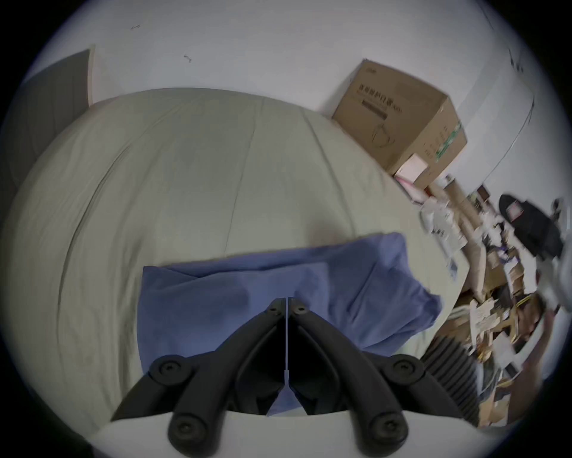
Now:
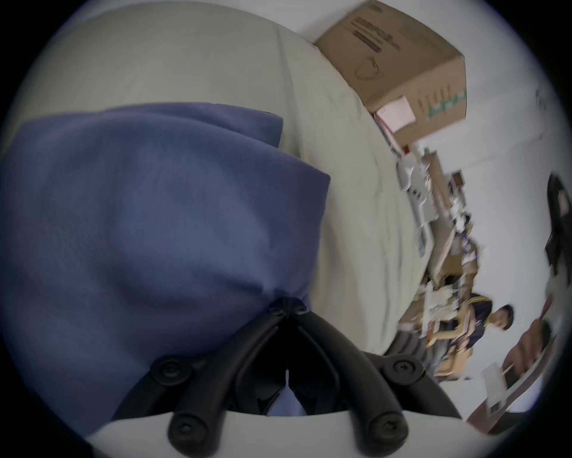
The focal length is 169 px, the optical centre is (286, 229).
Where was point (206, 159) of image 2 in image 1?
[333, 261]
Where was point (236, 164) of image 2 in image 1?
[343, 261]
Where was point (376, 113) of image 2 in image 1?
[396, 174]
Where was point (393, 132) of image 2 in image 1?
[413, 182]
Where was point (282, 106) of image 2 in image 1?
[346, 217]
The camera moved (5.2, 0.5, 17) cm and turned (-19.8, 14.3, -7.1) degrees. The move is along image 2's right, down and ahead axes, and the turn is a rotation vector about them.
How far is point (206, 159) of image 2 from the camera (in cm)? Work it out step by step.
Match in image 1: (333, 261)
Lens distortion: too large to triangulate
Depth by eye ≈ 8.5 cm
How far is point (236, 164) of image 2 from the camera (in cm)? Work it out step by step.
Match in image 1: (343, 261)
Lens distortion: too large to triangulate
Depth by eye ≈ 9.5 cm
